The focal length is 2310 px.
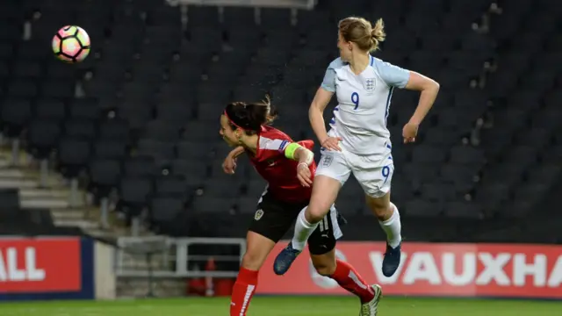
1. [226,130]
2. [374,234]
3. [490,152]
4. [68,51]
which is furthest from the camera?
[490,152]

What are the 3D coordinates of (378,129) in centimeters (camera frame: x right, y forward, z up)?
(71, 1681, 21)

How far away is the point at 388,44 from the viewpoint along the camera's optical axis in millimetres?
36219

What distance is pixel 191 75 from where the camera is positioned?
34500mm

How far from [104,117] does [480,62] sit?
710 cm

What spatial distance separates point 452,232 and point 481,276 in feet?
8.36

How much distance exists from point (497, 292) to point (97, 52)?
8739mm

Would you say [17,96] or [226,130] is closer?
[226,130]

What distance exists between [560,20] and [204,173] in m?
8.60

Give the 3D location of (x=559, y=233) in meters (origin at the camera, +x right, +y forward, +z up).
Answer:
(3.54, 29.37, -0.97)

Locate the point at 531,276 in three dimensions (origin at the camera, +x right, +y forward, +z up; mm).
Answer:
(3047, 28078, -1446)

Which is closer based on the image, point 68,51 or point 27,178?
point 68,51

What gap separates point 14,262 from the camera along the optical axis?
25.4 metres

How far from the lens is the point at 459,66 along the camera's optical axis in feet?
119

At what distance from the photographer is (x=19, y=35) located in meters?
33.6

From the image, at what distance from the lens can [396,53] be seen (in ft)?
118

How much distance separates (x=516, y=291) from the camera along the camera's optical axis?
28031mm

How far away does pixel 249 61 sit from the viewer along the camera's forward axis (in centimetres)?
3494

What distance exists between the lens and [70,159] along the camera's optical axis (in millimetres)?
31391

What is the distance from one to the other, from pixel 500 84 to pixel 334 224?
19.9 metres

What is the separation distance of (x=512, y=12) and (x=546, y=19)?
61 centimetres

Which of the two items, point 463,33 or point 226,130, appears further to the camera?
point 463,33

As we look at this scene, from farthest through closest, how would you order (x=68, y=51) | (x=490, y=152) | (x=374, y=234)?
(x=490, y=152) → (x=374, y=234) → (x=68, y=51)
